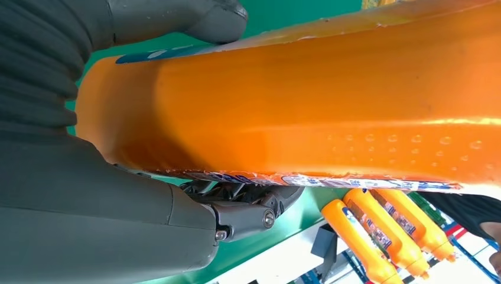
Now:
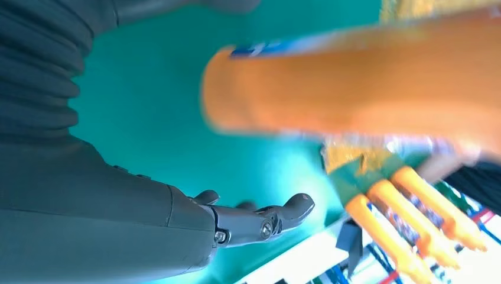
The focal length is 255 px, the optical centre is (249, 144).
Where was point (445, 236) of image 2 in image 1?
[416, 243]
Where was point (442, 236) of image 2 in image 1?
[413, 244]
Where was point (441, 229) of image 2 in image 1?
[412, 237]
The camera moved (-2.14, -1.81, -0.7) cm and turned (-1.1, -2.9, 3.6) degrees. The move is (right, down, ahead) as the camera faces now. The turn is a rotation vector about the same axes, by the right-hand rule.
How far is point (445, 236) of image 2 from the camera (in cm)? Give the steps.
Match in image 1: (416, 243)
Lens distortion: small
Without the rotation = (416, 243) rotated by (1.1, 2.9, -3.6) degrees = (440, 229)
Shift in y = 229 - 236 = -7 px, too small to triangulate
Depth ≈ 62.3 cm
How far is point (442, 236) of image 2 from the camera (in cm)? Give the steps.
Match in image 1: (413, 244)
Lens distortion: small
Without the rotation = (413, 244) rotated by (1.1, 2.9, -3.6) degrees = (437, 231)
Shift in x = 437 - 442 = -5 px, too small to triangulate
Depth ≈ 61.3 cm
